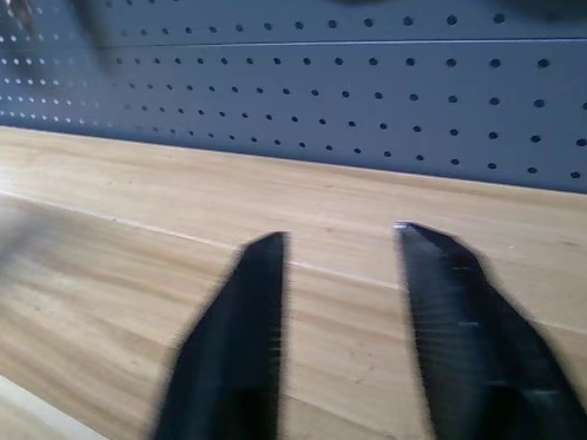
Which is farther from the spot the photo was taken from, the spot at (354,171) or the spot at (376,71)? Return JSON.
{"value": "spot at (354,171)"}
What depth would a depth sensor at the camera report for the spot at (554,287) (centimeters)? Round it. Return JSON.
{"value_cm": 24}
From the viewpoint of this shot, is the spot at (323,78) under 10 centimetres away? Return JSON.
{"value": false}
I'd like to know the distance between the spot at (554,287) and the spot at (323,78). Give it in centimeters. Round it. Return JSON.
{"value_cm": 20}
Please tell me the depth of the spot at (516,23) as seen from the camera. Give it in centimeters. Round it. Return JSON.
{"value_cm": 24}
